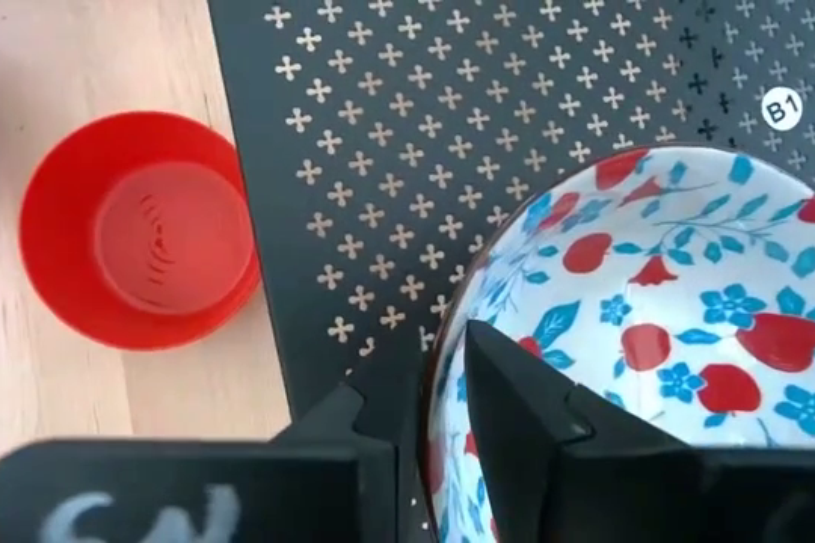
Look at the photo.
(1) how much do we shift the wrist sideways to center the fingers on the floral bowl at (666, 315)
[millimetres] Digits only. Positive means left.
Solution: -73
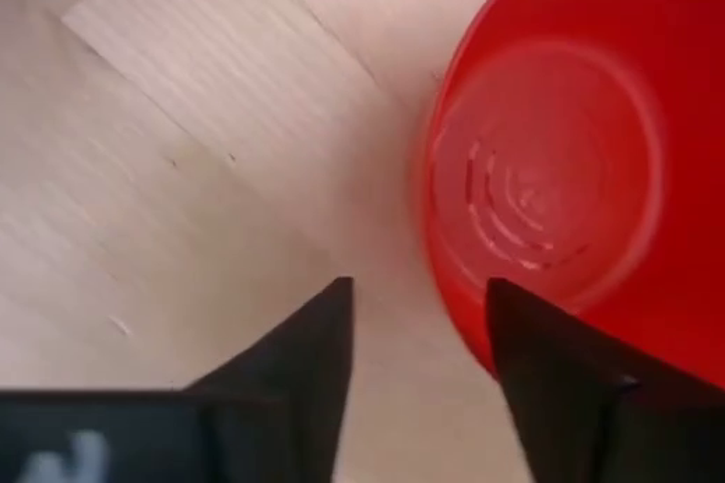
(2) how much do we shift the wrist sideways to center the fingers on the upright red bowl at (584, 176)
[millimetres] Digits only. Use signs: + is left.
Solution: -61
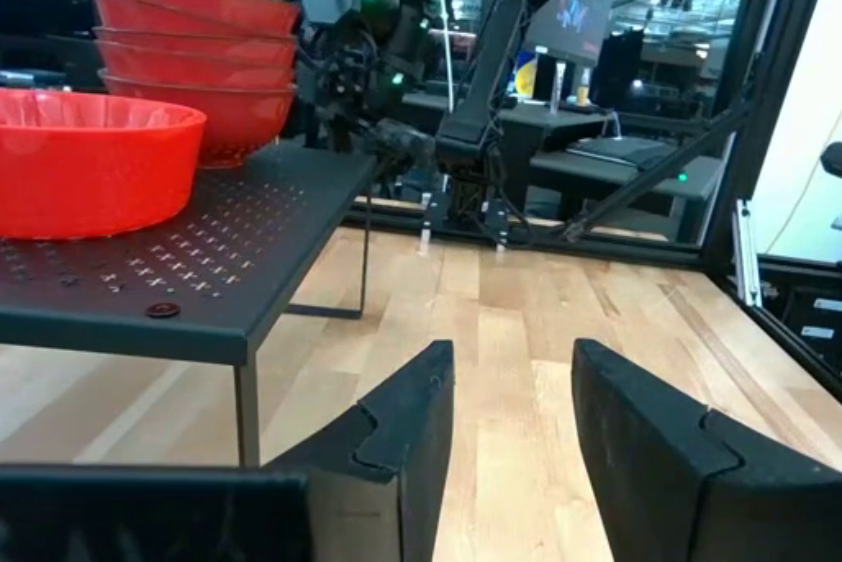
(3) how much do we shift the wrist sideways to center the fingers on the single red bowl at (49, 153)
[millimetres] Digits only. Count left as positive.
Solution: 156
